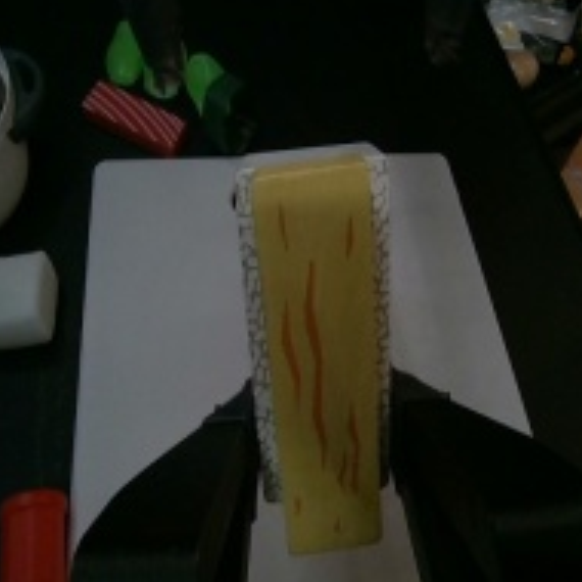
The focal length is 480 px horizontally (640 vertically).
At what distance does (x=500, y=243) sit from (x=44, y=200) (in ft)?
0.96

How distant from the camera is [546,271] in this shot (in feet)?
1.02

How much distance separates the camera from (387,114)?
0.36 meters

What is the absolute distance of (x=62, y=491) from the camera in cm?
23.1

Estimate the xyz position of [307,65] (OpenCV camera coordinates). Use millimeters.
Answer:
(13, -128, 370)

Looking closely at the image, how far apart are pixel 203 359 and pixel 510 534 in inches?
8.31

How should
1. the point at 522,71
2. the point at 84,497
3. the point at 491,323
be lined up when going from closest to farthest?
the point at 84,497 < the point at 491,323 < the point at 522,71

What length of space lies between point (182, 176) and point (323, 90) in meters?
0.12

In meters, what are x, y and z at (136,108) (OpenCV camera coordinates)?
(-0.101, -0.089, 0.322)

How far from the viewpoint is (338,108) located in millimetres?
354

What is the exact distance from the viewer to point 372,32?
0.40m

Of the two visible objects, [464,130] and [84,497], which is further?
[464,130]

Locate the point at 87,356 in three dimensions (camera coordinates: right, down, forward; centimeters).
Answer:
(-10.9, 2.7, 26.0)

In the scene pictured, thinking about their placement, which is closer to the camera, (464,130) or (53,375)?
(53,375)

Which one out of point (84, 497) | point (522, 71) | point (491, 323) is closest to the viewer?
point (84, 497)

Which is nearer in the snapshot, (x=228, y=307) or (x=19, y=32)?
(x=228, y=307)

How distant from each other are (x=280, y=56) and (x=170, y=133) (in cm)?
10.6

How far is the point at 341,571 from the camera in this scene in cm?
22.6

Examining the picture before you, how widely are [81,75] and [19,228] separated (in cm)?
10.2

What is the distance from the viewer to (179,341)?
26.8 centimetres

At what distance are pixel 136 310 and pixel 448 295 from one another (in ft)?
0.61

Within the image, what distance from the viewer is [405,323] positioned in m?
0.28

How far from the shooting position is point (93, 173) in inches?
12.27
